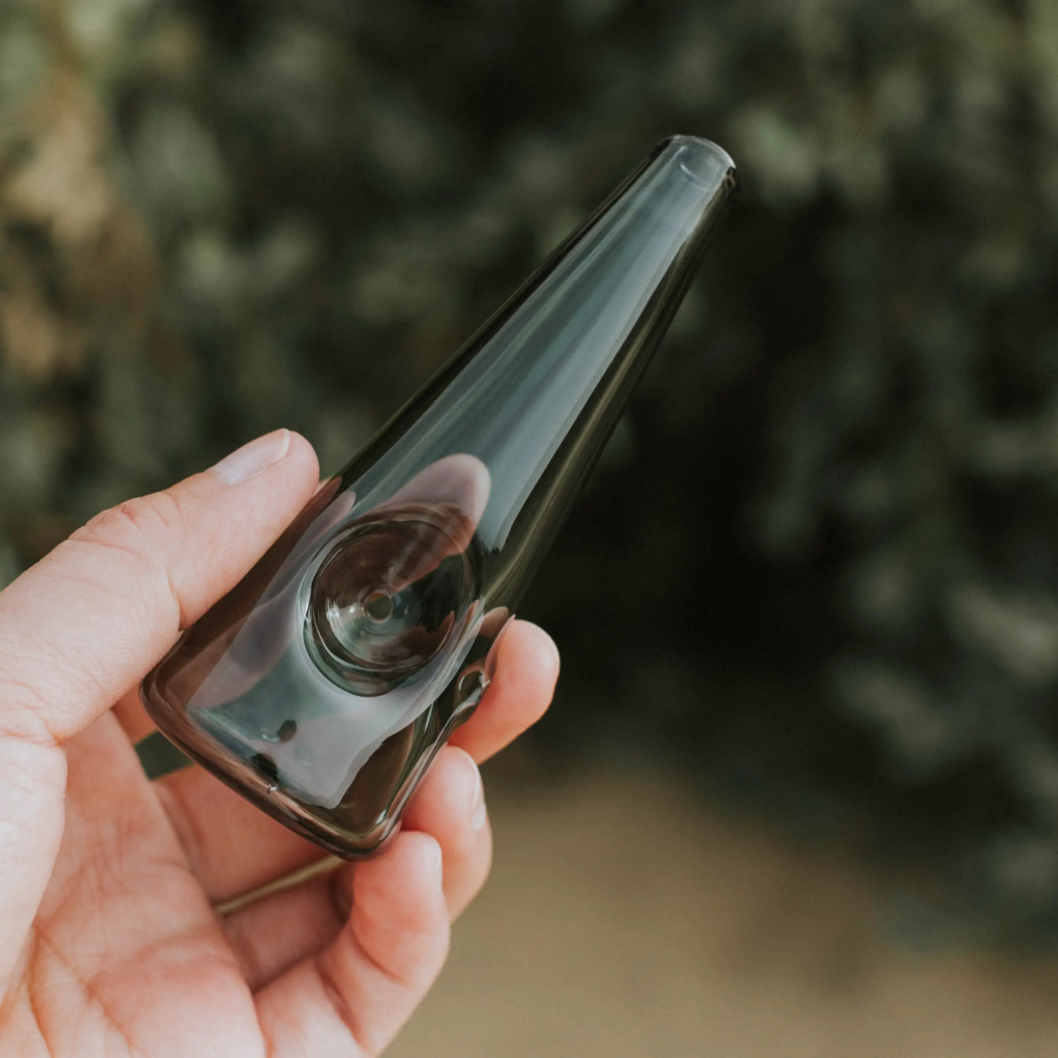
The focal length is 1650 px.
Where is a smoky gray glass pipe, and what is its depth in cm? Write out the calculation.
Position in the image: (433, 528)
Endpoints: (242, 792), (718, 147)
Apparent size = √((718 − 242)² + (792 − 147)²) = 802 px
Real size ≈ 11.0 cm
Depth = focal length × real size ÷ apparent size = 1650 × 11.0 ÷ 802 = 22.6 cm
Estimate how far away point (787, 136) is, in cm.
30.3
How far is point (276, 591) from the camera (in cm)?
22.6
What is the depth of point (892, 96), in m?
0.31
